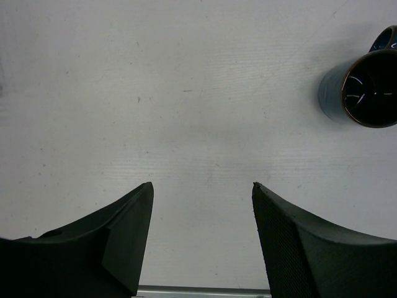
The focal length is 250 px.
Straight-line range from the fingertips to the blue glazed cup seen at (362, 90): 22.1 centimeters.
